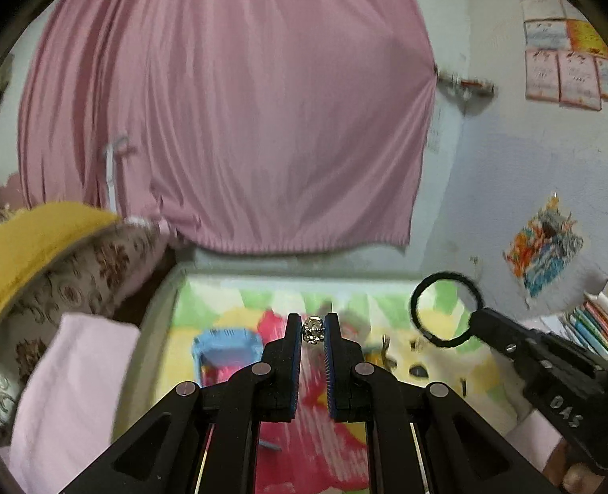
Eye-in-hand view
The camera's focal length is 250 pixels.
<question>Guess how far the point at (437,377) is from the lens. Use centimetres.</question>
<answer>19.6 centimetres</answer>
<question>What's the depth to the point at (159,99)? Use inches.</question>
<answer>31.0 inches</answer>
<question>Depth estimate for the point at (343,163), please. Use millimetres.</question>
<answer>1057 millimetres</answer>
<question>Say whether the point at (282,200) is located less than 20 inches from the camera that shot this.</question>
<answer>no</answer>
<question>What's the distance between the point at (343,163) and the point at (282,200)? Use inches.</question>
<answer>12.9 inches</answer>
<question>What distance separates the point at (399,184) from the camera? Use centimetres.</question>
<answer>112.6 centimetres</answer>
